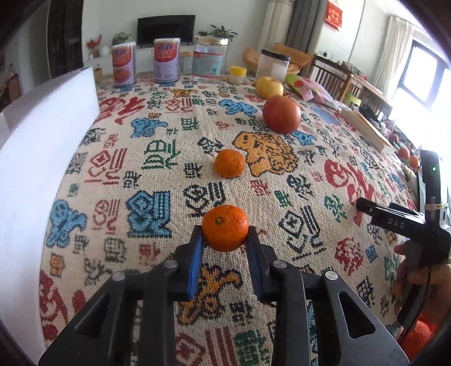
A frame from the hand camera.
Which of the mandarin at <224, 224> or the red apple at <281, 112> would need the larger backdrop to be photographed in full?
the red apple
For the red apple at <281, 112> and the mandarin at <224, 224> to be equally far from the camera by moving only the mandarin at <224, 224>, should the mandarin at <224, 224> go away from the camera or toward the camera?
away from the camera
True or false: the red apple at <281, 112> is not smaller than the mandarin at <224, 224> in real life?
true
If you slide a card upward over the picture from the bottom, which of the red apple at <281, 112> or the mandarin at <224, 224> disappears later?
the red apple
